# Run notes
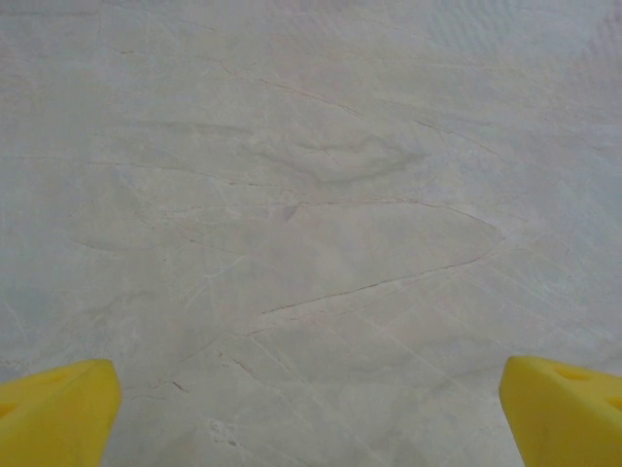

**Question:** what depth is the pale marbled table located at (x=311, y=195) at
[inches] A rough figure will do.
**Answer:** 7 in

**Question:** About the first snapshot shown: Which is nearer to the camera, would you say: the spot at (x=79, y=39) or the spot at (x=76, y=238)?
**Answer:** the spot at (x=76, y=238)

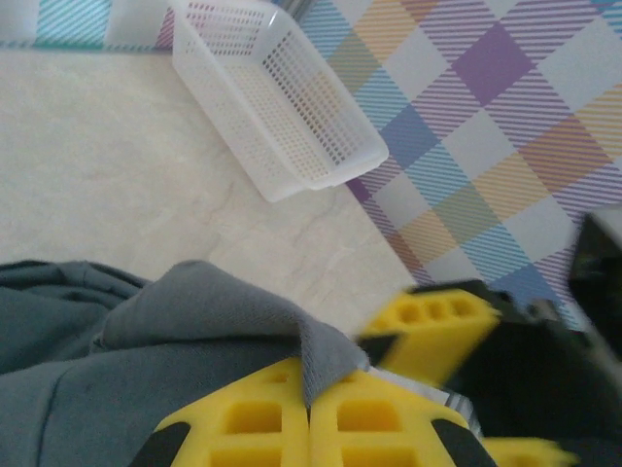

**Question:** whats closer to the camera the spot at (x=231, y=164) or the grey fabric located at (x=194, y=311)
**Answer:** the grey fabric located at (x=194, y=311)

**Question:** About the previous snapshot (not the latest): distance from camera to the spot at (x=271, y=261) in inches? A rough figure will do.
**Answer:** 7 in

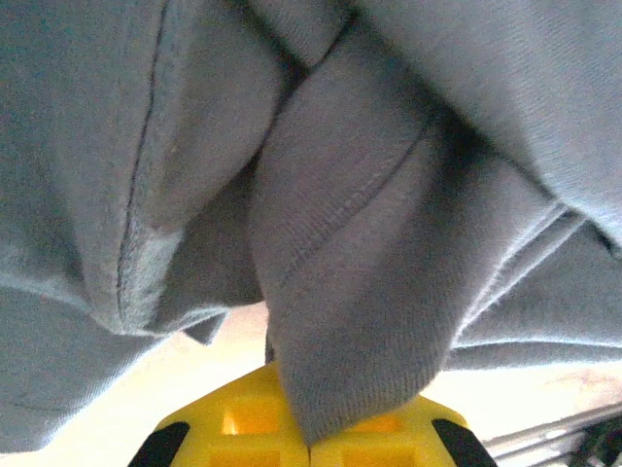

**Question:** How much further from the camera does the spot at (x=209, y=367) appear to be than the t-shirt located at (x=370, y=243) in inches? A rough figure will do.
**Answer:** 3 in

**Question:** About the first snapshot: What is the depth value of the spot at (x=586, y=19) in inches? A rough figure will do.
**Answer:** 12 in

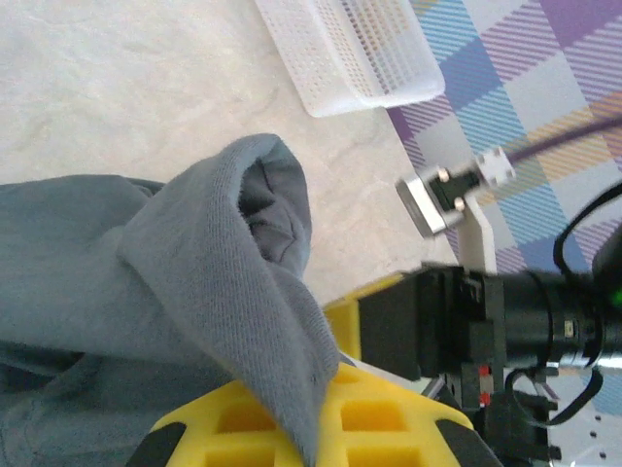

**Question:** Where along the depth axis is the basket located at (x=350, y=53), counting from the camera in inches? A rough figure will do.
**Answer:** 25 in

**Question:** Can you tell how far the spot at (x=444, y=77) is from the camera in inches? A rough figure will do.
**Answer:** 26 in

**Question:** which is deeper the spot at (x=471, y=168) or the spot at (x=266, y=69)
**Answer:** the spot at (x=266, y=69)

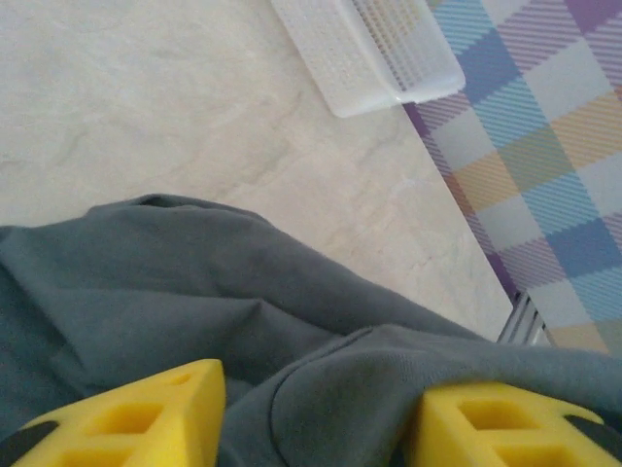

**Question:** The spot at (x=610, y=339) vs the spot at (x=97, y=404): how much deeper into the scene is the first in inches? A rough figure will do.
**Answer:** 23 in

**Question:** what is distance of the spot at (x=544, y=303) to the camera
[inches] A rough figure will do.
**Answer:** 28 in

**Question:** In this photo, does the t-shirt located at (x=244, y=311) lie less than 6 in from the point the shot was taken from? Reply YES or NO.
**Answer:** NO

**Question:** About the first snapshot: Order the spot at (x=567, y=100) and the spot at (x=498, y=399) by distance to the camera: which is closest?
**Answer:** the spot at (x=498, y=399)

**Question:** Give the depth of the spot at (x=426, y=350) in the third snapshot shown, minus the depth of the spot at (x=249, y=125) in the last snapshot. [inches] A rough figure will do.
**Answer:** -14 in

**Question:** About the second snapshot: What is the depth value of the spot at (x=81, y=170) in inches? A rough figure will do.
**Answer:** 17 in

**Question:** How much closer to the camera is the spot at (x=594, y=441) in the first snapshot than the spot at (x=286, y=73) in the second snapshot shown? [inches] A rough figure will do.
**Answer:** 26 in

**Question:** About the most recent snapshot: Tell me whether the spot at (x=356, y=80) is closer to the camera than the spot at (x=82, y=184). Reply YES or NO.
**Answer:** NO

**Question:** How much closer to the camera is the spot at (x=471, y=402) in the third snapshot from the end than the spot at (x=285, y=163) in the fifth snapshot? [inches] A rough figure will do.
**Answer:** 8 in

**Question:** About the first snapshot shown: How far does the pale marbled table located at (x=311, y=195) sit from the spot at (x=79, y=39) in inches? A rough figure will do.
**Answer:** 8 in

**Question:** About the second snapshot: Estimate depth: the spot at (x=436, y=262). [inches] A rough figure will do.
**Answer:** 29 in

